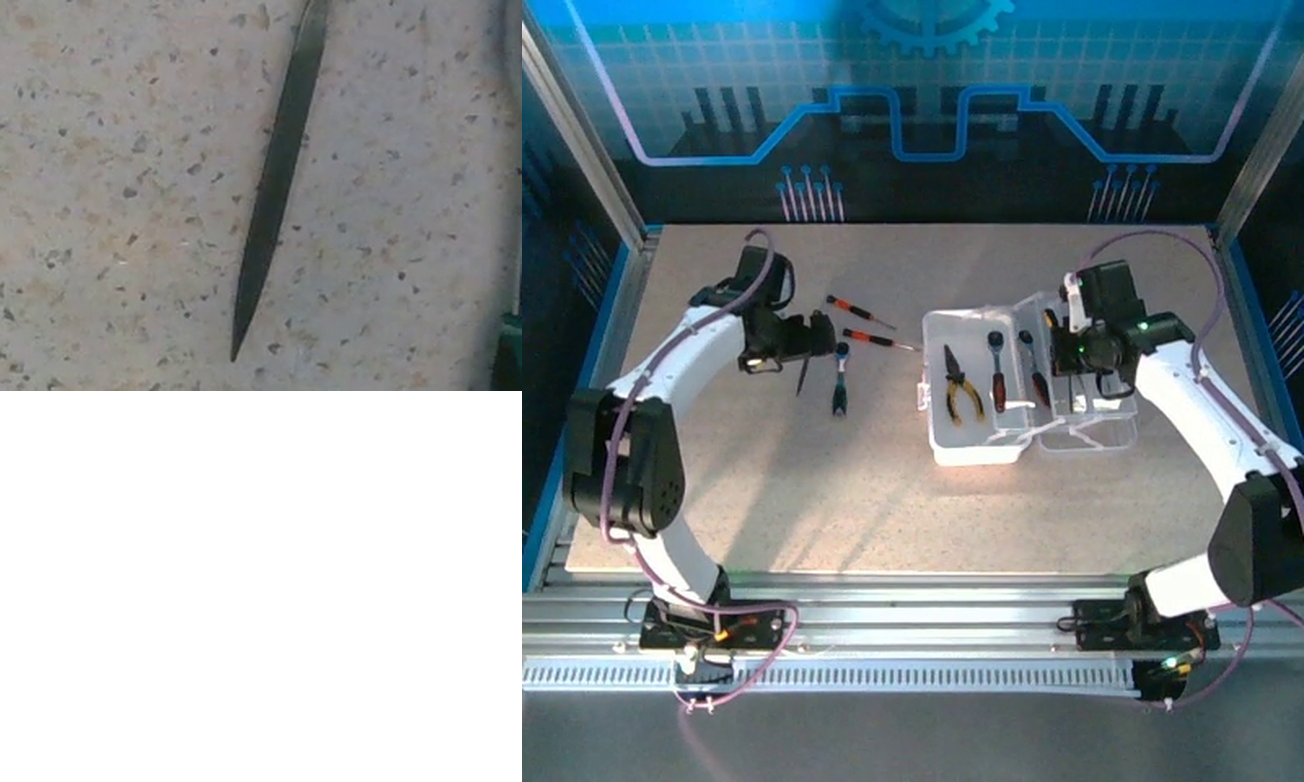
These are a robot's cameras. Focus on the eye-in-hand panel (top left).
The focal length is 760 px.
1. If I'm looking through this camera, how far away is the spot at (153, 276)?
191 millimetres
2. What's the range from the camera to the yellow-handled file at (296, 122)?
185 millimetres
3. In three-dimensional space, how far apart are the yellow-handled file at (296, 122) and the spot at (74, 182)?
54 millimetres
4. How much distance separates the camera from the spot at (235, 270)?
191 millimetres
5. Camera distance of the spot at (470, 380)?
198 millimetres
